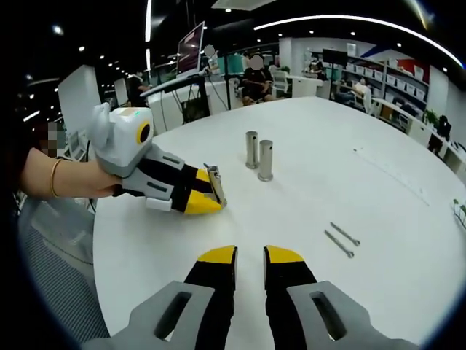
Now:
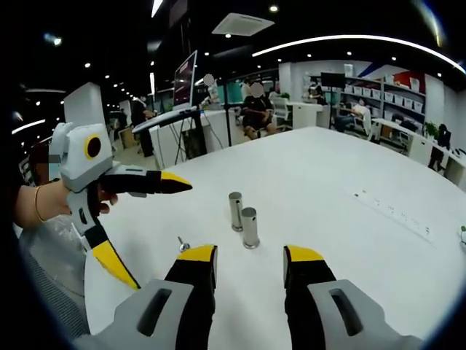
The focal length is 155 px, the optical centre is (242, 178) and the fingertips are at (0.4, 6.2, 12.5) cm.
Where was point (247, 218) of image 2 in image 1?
[265, 147]
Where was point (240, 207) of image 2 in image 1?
[257, 141]
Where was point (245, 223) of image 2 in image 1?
[261, 156]
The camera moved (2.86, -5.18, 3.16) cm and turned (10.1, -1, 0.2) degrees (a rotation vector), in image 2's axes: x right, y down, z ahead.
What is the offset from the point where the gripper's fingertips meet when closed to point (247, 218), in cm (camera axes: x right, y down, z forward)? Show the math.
Same point in image 1: (265, 147)
Lens distortion: small
Without the rotation = (265, 147) rotated by (-10.1, 1, -0.2) degrees = (267, 175)
Disparity in y = 175 − 218 = -43 px
Pixels from centre = 175 − 178 = -3 px
Depth = (focal length × move down − pixels from centre × move ahead) / disparity = (155 × (-5.18) − (-3) × 3.16) / (-43) = (-802.9 − (-9.48)) / (-43) = -793.42 / (-43) = 18.5 cm
Right of the camera = (x − centre x) × depth / focal length = (247 − 242) × 18.5 / 155 = 0.6 cm
Down from the camera = (y − centre y) × depth / focal length = (218 − 178) × 18.5 / 155 = 4.8 cm
Offset = (right, down, depth) − fingertips = (0.6, 4.8, 18.5) − (0.4, 6.2, 12.5) = (0.2, -1.4, 6.0) cm
Between the fingers? no
